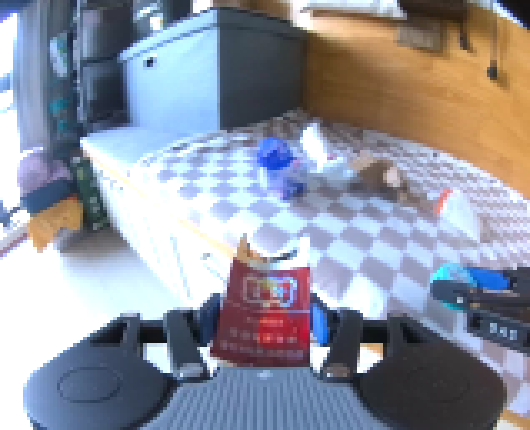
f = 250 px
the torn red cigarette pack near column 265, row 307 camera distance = 0.128 m.
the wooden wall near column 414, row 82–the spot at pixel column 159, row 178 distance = 0.691 m.
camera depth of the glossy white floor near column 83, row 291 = 0.853 m.
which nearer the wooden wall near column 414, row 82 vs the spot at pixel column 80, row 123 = The wooden wall near column 414, row 82.
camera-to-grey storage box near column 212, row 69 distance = 0.473 m.
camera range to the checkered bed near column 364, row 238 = 0.281 m.
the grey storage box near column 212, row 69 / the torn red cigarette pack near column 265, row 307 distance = 0.577 m.
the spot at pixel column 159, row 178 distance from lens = 0.395 m.
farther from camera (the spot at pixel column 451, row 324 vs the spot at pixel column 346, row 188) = The spot at pixel column 346, row 188.
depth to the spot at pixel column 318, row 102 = 0.714 m.
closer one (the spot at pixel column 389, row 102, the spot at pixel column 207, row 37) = The spot at pixel column 207, row 37.
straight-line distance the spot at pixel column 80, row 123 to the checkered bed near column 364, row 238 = 1.337 m.
